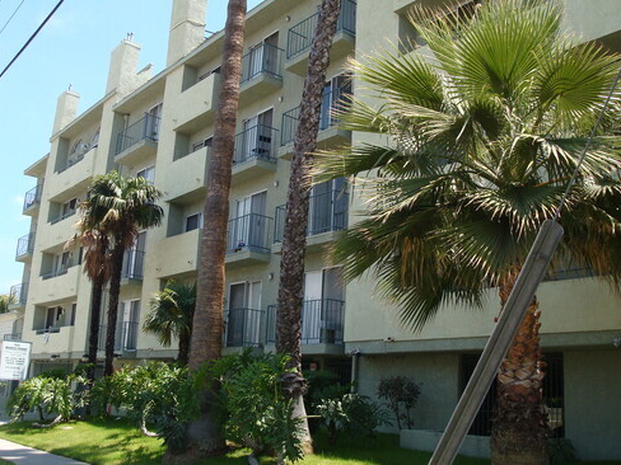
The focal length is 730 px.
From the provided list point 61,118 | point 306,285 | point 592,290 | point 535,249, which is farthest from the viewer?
point 61,118

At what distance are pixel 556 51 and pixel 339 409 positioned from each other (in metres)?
7.75

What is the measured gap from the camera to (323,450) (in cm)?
1352

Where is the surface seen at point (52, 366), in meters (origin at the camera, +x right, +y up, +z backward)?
(-12.50, -6.51, -35.26)

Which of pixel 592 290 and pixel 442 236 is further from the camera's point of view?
pixel 592 290

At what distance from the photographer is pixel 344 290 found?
18678mm

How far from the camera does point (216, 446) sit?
43.6 ft

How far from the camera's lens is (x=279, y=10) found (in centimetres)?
2340

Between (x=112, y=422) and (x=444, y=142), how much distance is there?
53.0ft

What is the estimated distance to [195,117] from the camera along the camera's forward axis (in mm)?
25113

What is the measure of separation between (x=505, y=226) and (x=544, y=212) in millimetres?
598

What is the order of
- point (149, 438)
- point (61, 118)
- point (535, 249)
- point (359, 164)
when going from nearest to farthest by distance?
point (535, 249), point (359, 164), point (149, 438), point (61, 118)

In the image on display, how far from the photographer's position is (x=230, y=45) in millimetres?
15926

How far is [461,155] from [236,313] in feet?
46.4

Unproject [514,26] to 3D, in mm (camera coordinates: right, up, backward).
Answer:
(2443, 2475, -8736)

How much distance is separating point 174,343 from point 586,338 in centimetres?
1453

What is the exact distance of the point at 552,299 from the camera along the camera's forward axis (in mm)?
12992

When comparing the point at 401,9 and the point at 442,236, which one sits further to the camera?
the point at 401,9

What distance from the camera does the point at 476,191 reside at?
29.4 feet

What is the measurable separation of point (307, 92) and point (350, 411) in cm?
603

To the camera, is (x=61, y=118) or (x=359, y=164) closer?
(x=359, y=164)

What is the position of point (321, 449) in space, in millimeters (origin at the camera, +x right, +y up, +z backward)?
(201, -4043, -13580)

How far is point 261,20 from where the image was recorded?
78.9 ft
